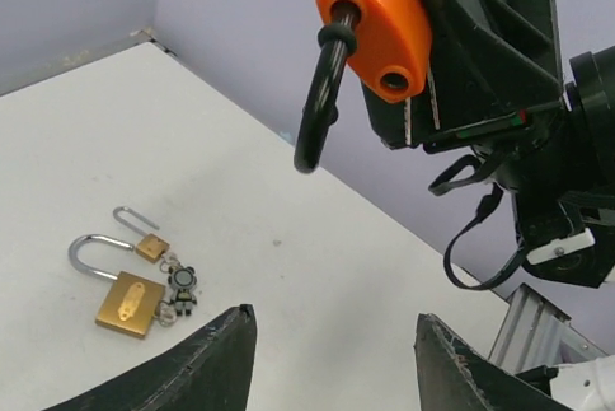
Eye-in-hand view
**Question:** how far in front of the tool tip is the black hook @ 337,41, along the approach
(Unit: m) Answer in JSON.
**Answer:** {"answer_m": 0.05}

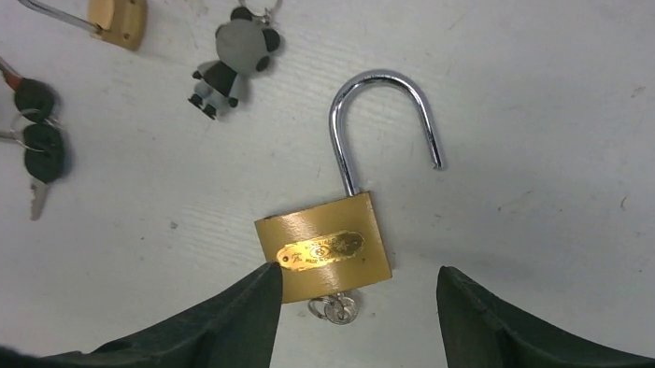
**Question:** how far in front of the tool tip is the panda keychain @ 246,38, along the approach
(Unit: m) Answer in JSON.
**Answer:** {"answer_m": 0.12}

